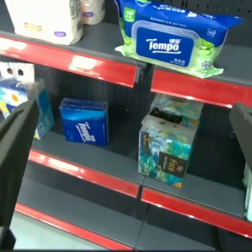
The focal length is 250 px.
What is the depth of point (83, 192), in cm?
123.5
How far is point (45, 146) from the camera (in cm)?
88.6
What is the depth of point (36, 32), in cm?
52.4
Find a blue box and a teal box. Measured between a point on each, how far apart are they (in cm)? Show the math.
Blue box: at (83, 120), depth ≈ 80.1 cm
Teal box: at (167, 144), depth ≈ 62.3 cm
Difference across the image ≈ 24.0 cm
Depth difference = 80.1 - 62.3 = 17.8 cm
Distance = √(difference across the image² + depth difference²) = √(24.0² + 17.8²) = 29.9 cm
